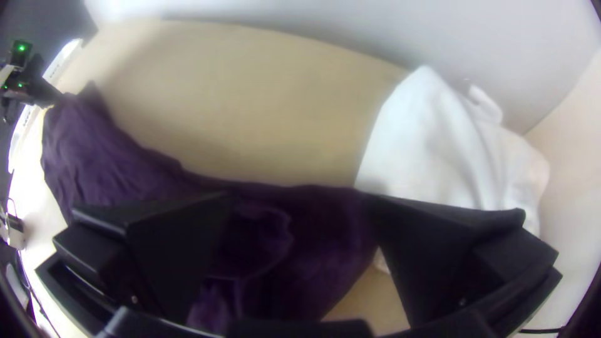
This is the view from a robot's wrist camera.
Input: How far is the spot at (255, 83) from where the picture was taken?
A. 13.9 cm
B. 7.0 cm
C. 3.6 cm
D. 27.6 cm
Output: D
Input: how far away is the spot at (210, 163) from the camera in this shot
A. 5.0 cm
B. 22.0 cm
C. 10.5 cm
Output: B
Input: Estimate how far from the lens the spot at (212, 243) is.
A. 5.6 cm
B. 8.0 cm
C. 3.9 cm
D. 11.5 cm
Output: B
